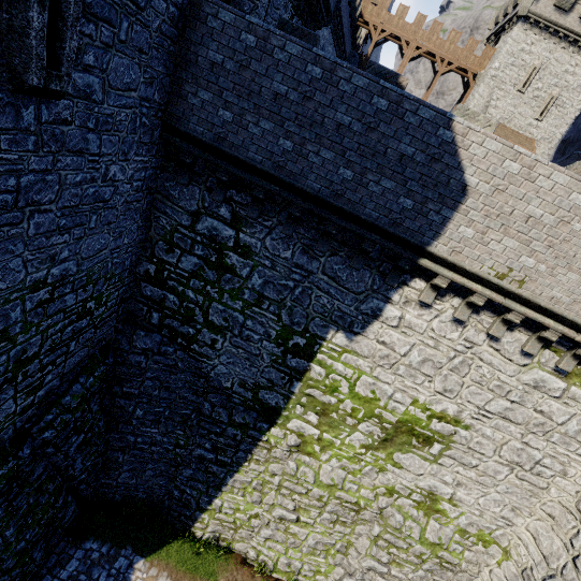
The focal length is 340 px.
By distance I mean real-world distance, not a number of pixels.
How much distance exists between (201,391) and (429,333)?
748 cm

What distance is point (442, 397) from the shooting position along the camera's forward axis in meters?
10.1

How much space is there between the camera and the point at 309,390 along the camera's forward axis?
1083 centimetres

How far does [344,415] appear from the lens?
35.9 feet

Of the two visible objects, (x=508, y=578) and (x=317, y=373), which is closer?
(x=317, y=373)

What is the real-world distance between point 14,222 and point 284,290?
6108 mm

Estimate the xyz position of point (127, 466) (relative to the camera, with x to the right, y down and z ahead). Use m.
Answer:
(-5.84, 6.31, 11.94)

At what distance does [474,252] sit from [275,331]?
560 cm

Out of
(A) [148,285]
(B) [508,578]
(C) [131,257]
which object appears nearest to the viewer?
(C) [131,257]

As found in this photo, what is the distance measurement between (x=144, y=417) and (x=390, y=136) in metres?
11.3

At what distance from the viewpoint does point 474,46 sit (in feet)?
123

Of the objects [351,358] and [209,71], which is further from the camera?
[351,358]

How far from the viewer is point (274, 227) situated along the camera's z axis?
9125 mm

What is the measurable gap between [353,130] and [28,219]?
253 inches

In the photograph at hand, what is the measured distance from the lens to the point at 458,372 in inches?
382

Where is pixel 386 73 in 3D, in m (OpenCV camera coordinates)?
(2.88, -6.53, 10.69)

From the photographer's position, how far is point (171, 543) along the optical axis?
12.0m

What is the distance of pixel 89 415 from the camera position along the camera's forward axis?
1020 cm

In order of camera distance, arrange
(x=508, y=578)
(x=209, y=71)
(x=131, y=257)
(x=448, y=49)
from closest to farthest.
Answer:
(x=209, y=71), (x=131, y=257), (x=508, y=578), (x=448, y=49)

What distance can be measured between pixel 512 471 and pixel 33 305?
1369cm

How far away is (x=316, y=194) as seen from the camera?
8.10 m

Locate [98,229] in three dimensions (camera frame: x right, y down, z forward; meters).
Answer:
(-4.31, -1.36, 7.68)

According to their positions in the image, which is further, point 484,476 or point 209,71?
point 484,476
